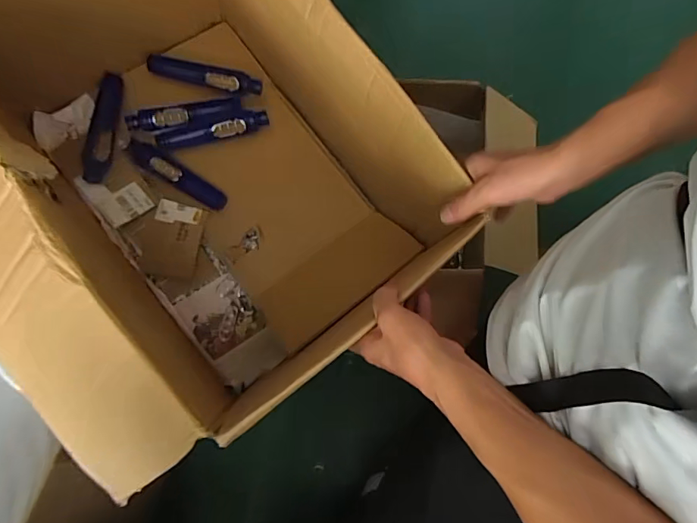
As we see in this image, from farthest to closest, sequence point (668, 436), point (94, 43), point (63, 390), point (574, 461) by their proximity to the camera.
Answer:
point (94, 43)
point (63, 390)
point (574, 461)
point (668, 436)

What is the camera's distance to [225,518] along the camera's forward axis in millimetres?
996

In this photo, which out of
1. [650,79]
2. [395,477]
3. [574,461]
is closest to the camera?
[574,461]

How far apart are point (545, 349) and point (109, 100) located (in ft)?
2.442

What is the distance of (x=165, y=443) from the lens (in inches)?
17.02

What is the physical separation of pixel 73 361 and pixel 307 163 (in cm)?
45.1

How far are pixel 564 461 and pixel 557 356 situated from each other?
0.079m

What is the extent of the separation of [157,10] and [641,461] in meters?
0.838

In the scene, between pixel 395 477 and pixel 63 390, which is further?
pixel 395 477

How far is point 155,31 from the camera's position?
766 millimetres

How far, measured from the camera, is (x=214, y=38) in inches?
31.94

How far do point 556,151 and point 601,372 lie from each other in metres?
0.223

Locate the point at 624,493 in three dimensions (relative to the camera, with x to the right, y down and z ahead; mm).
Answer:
(195, 163, 308)

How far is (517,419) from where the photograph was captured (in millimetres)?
357

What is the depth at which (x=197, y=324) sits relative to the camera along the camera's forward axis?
72.3cm

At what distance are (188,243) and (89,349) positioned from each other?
30.6 centimetres

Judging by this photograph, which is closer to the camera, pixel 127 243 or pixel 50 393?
pixel 50 393

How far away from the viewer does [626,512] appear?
292mm

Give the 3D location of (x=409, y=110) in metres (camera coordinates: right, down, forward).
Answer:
(0.070, -0.171, 0.516)

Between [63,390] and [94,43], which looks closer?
[63,390]

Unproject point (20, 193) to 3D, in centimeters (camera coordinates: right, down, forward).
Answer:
(-28.9, -6.0, 44.0)

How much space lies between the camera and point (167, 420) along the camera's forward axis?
424mm

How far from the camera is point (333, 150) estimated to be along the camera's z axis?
78.1 cm
